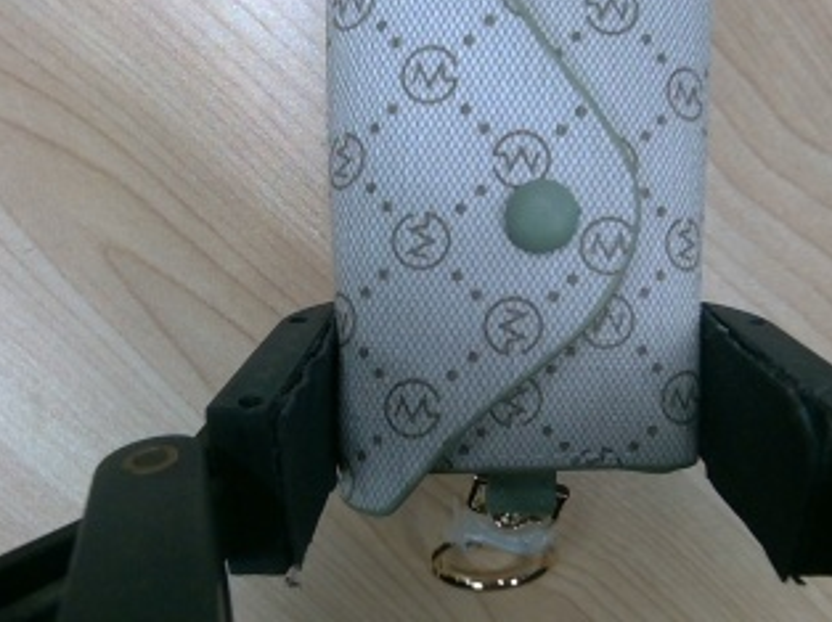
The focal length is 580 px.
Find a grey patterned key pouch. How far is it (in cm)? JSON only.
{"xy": [515, 160], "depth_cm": 7.7}
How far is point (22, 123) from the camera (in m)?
0.117
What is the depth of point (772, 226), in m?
0.135
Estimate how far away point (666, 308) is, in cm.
8.3
